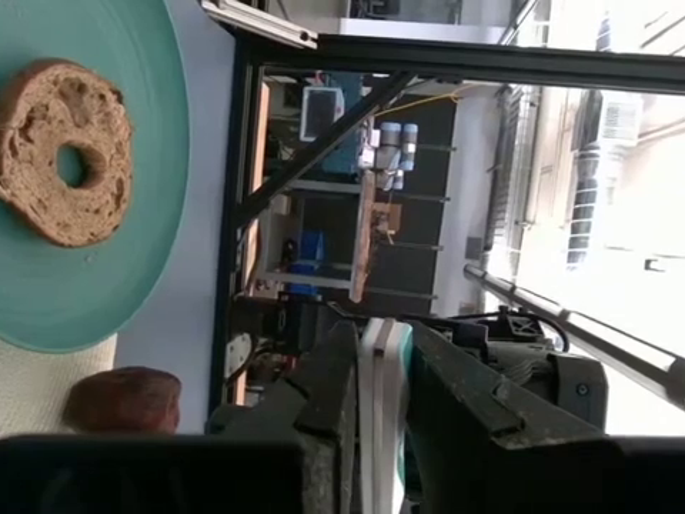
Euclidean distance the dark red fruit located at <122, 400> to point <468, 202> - 4.29 m.
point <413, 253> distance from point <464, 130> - 1.23 m.
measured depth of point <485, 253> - 4.34 m.
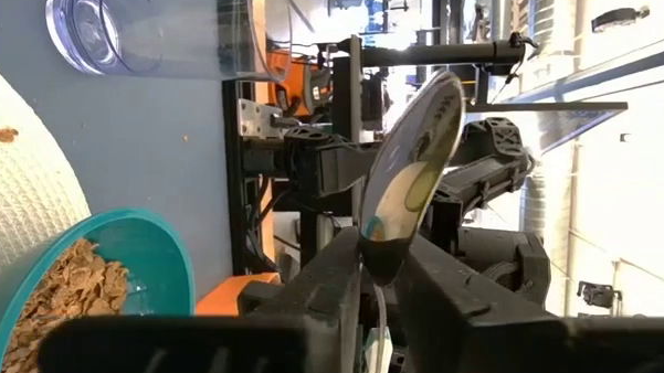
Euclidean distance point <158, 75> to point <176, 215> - 0.17 m.
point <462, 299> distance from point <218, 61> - 0.24 m.
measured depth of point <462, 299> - 0.06 m.
